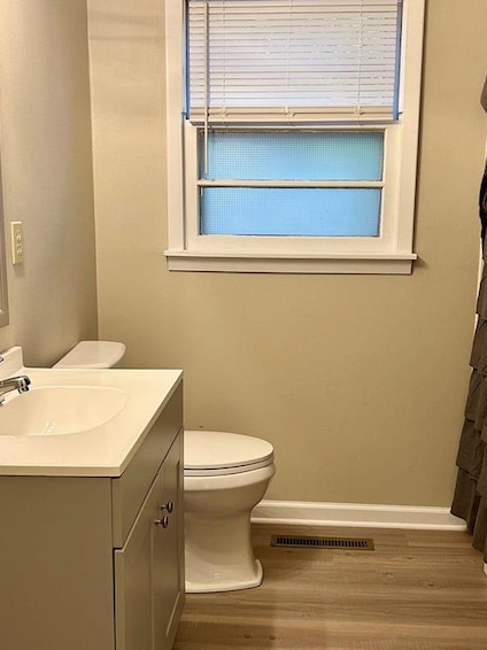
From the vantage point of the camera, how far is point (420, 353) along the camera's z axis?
281 cm

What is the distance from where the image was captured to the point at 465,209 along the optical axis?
2.71m

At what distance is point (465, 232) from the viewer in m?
2.72

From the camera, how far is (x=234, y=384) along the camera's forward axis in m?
2.88

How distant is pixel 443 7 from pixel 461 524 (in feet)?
6.67

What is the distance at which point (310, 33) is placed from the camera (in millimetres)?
2659

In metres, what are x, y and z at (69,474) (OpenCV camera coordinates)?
(-0.31, 0.27, 1.25)

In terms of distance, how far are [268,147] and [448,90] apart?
2.34ft

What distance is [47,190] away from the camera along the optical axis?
2.25 meters

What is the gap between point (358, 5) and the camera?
2.62m

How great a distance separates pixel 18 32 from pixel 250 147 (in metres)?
1.03

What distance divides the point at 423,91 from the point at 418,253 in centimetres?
61

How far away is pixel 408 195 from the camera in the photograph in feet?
8.83

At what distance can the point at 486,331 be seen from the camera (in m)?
2.52

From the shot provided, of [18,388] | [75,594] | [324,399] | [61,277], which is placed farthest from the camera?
[324,399]

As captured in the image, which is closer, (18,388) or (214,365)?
(18,388)

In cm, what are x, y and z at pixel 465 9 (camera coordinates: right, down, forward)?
(82, -117, 258)

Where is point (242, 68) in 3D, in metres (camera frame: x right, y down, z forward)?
(0.00, -1.00, 2.71)

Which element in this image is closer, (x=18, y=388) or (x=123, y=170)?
(x=18, y=388)

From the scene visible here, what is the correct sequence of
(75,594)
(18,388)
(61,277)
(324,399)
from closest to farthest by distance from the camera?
(75,594) < (18,388) < (61,277) < (324,399)

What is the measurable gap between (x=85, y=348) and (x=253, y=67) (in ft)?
4.14

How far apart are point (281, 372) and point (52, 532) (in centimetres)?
168
